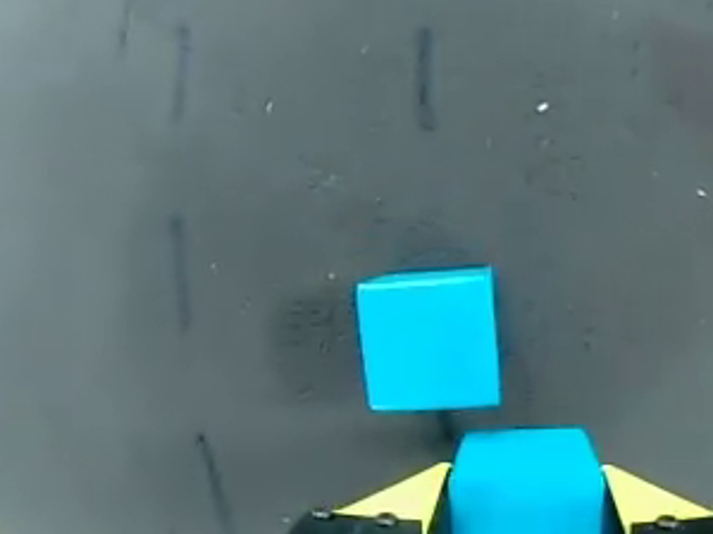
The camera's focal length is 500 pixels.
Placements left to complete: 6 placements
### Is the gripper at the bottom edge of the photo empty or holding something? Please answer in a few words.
Holding a blue block

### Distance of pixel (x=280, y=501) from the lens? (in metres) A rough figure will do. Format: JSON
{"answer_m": 0.16}

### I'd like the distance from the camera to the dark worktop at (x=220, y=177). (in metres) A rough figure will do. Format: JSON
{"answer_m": 0.16}

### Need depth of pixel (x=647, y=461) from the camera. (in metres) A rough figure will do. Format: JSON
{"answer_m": 0.12}

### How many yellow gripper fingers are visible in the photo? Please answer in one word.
Two

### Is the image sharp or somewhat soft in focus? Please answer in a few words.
Somewhat soft and blurry

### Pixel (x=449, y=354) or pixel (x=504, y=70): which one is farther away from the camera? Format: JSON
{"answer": "pixel (x=504, y=70)"}

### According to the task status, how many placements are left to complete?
There are 6 placements left to complete.

